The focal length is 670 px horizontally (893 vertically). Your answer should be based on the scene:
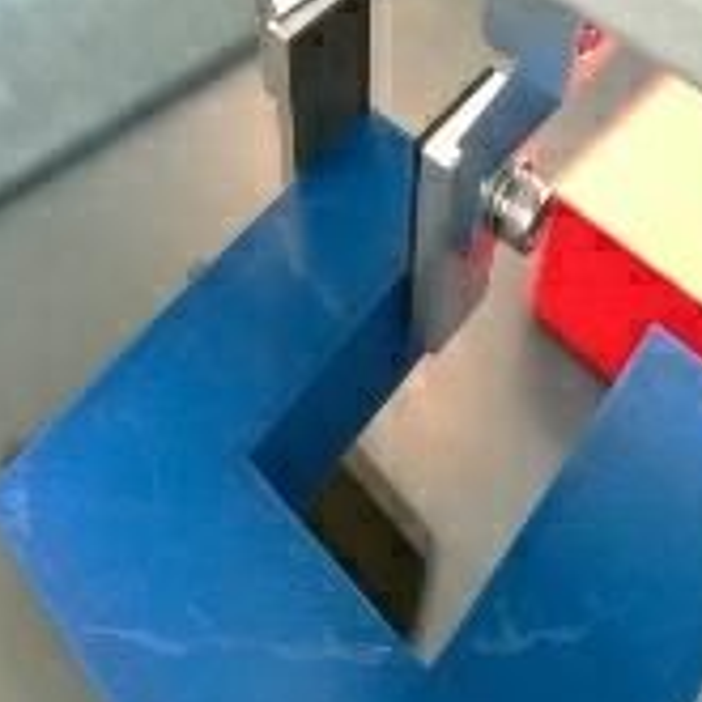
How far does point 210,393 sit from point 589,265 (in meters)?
0.189

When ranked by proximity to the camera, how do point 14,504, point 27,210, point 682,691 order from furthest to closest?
1. point 27,210
2. point 14,504
3. point 682,691

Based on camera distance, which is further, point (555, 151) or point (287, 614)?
point (555, 151)

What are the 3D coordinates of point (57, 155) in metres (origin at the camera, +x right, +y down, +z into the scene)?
(-0.155, -0.078, 0.352)

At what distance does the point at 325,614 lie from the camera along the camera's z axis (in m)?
0.104

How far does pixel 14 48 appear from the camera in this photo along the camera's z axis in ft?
1.132

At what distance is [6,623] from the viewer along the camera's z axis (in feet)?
0.752

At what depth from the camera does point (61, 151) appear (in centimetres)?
35.3

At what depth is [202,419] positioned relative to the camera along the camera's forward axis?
0.400ft

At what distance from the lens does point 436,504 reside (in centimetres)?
25.5

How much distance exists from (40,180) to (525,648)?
1.088 ft

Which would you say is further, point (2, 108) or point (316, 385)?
point (2, 108)

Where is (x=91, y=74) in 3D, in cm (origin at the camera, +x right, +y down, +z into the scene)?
(-14.1, -11.3, 36.3)

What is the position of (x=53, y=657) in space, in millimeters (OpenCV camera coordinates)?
(-102, 79, 223)

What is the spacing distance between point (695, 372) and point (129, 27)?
0.343 meters

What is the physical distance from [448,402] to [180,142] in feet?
0.626

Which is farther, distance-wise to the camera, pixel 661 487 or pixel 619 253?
pixel 619 253

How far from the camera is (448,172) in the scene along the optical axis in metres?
0.114

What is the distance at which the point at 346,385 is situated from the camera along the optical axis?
0.132 m

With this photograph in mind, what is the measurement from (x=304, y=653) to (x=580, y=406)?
20.6cm

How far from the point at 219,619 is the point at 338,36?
0.091 meters

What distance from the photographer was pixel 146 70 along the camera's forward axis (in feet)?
1.240

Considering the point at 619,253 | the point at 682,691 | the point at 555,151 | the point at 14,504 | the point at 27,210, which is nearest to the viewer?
the point at 682,691
